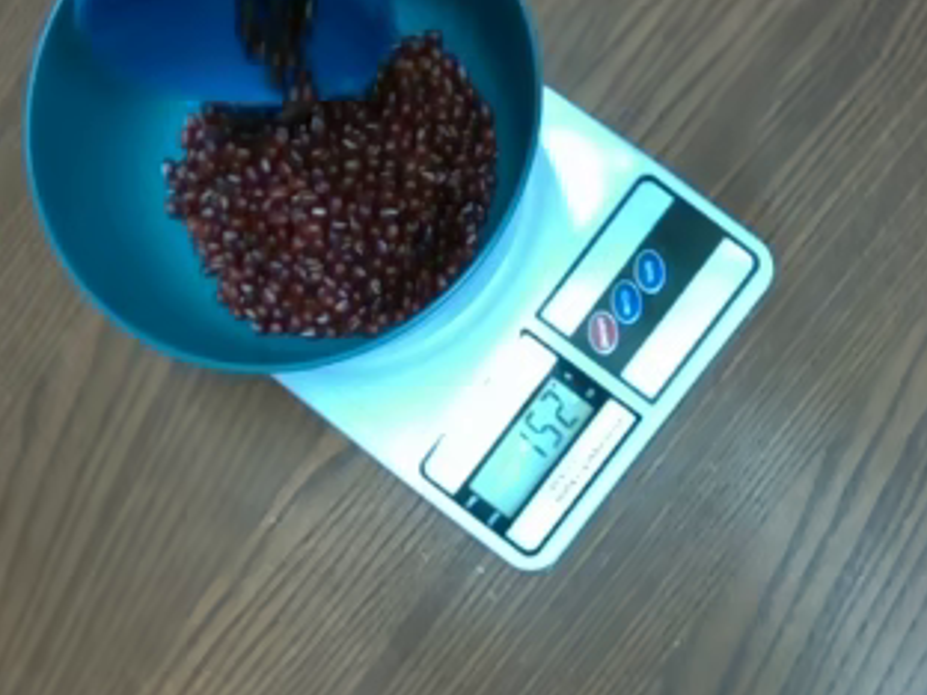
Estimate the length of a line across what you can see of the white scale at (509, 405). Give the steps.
Real size: about 15.3 cm
Edge pixels: (407, 484), (658, 163)
Apparent size = sqrt((658 - 407)^2 + (484 - 163)^2) = 407 px
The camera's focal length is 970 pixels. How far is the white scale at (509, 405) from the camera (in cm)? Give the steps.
Distance = focal length * real size / apparent size = 970 * 15.3 / 407 = 36.5 cm
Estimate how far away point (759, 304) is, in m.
0.37
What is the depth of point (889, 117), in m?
0.37
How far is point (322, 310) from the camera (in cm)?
34.2
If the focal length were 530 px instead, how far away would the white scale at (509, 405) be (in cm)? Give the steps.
Distance = focal length * real size / apparent size = 530 * 15.3 / 407 = 19.9 cm
